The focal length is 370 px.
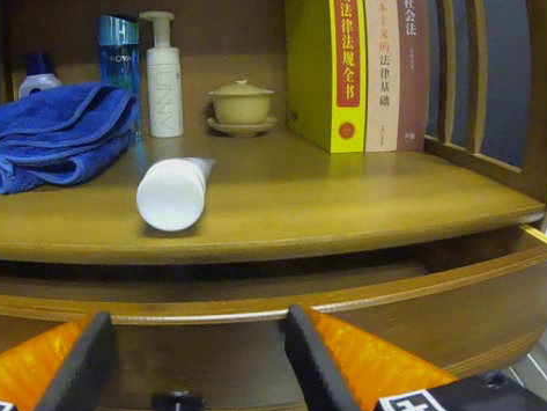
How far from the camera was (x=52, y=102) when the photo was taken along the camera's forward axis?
28.8cm

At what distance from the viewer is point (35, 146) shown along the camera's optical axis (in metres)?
0.24

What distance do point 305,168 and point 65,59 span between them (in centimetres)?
37.8

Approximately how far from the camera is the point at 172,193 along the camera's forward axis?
0.600 ft

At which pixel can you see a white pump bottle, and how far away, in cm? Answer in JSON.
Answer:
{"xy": [162, 75], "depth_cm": 41.4}

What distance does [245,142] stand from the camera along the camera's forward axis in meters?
0.42

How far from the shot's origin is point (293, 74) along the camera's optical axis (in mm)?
461

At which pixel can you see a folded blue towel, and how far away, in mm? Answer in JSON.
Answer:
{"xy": [36, 137], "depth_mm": 251}

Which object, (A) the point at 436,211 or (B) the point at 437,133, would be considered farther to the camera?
(B) the point at 437,133

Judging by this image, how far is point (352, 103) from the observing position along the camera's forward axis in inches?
13.90

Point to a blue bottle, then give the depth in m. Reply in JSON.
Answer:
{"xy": [118, 54], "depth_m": 0.385}

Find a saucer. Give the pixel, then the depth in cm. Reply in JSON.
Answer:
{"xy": [242, 130], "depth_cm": 43.9}

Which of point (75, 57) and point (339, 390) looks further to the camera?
point (75, 57)

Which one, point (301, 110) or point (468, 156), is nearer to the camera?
point (468, 156)

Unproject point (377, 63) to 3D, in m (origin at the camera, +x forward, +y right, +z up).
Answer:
(0.338, 0.110, 0.157)

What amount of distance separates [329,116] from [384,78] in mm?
74

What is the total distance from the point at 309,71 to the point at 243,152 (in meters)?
0.14

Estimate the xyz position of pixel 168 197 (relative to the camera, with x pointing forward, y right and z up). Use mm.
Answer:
(183, -53, 4)

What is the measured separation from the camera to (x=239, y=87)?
0.42 meters

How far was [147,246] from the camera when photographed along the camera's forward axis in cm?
18.4

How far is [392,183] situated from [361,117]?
0.11m

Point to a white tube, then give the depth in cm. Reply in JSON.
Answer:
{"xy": [174, 192], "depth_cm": 18.3}
